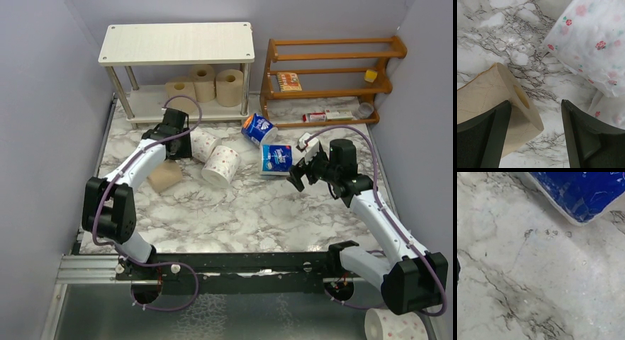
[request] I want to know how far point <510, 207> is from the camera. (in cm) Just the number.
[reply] 28.8
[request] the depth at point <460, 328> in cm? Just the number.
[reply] 28.7
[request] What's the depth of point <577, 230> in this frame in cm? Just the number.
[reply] 29.0
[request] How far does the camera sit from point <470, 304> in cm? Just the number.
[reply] 28.7
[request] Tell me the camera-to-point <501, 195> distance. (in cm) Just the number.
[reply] 28.8
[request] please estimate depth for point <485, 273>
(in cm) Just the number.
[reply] 28.7
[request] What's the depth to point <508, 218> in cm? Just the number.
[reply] 28.8
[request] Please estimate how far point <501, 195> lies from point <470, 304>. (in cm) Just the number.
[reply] 9.7
